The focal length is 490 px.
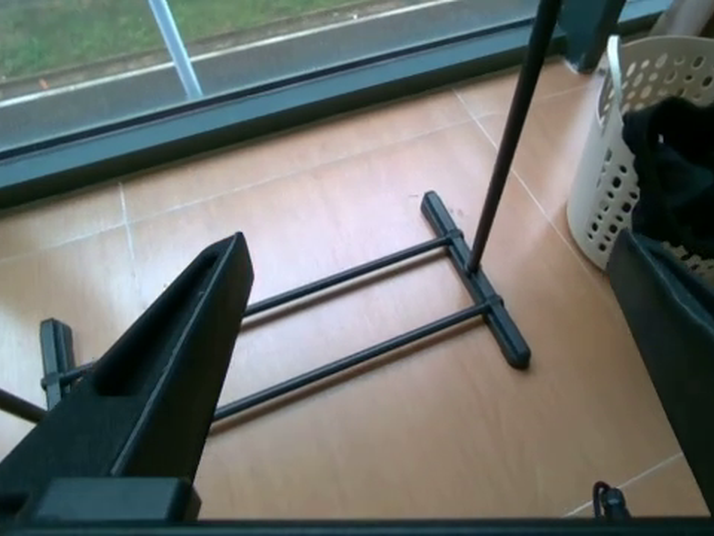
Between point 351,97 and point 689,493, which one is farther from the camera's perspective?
point 351,97

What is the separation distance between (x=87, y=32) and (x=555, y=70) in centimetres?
106.1

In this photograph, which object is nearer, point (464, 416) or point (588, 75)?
point (464, 416)

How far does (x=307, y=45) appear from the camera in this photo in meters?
1.074

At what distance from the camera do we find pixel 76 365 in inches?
34.47

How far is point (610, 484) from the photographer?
2.368ft

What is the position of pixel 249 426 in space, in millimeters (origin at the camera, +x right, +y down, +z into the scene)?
(-175, 258, 806)

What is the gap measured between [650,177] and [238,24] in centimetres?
81.9

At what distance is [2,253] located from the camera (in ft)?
3.296

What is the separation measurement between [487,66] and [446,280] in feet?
1.958

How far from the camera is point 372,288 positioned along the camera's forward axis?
93.2cm

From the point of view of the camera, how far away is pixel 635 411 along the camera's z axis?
2.553 feet

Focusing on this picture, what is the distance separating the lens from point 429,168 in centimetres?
108.0

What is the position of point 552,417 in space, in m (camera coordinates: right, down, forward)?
(0.324, 0.249, 0.783)

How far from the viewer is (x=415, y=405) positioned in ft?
2.651

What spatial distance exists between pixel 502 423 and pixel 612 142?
480 mm

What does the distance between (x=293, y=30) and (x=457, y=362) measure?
2.500 feet

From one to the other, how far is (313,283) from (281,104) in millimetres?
436

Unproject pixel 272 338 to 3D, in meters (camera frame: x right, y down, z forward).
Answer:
(-0.150, 0.126, 0.887)

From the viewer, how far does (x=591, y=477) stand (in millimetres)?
730
